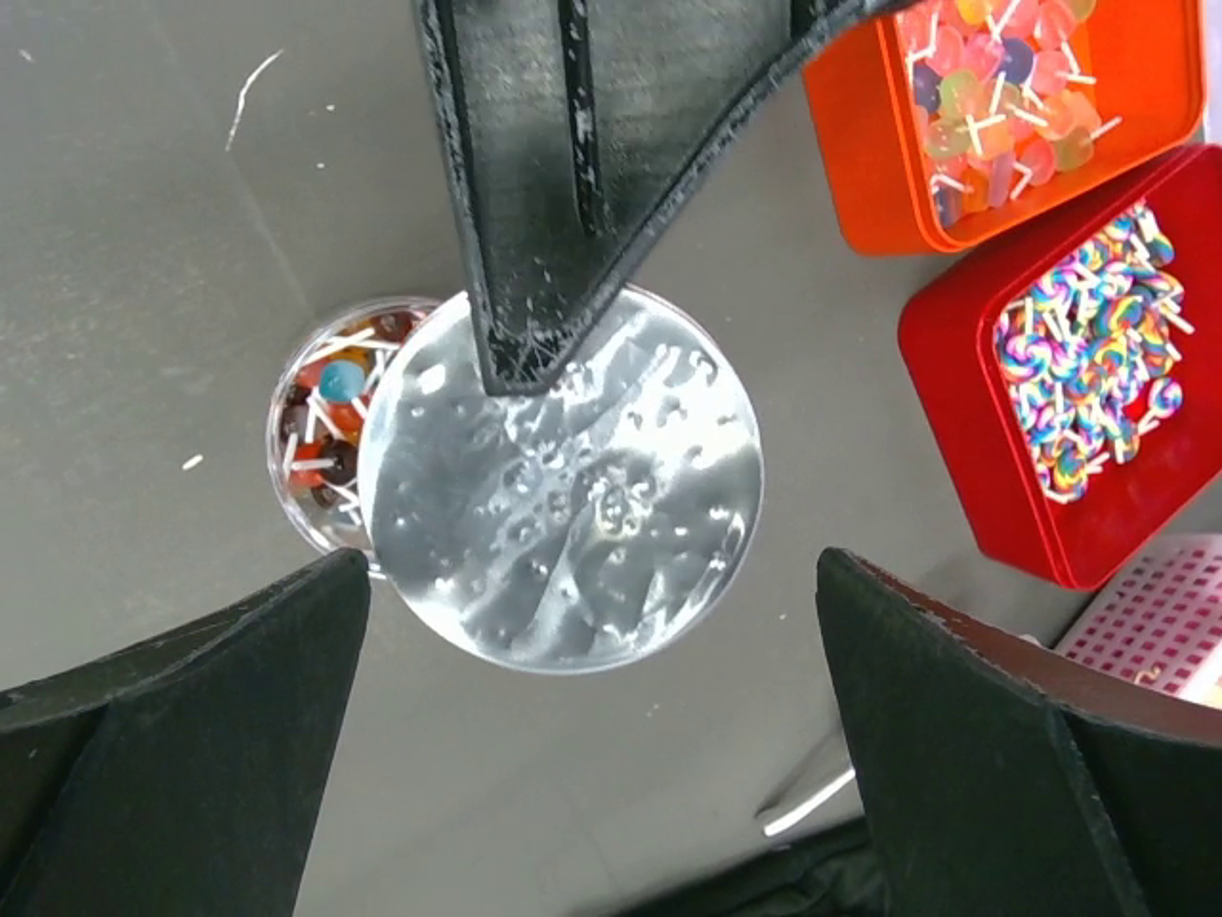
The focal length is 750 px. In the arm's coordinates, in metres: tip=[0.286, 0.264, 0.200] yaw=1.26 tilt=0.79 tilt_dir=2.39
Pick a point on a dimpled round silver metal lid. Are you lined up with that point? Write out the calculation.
Dimpled round silver metal lid: pixel (562, 530)
Going straight down, the gripper lands at: (575, 554)
Gap right in the image ≈ -0.002 m
Gap up in the image ≈ 0.005 m
Image right, in the arm's axes = (cos(yaw), sin(yaw)) = (cos(1.26), sin(1.26)) = (0.306, 0.952)
Image up, in the arm's axes = (-sin(yaw), cos(yaw)) = (-0.952, 0.306)
Move = gap right · image right + gap up · image up = -0.002 · (0.306, 0.952) + 0.005 · (-0.952, 0.306) = (-0.005, 0.000) m
New position = tip + move = (0.286, 0.264) + (-0.005, 0.000) = (0.281, 0.264) m
Distance to move = √((-0.005)² + 0.000²) = 0.005 m
Lined up (within 0.02 m)? 0.005 < 0.02, so yes
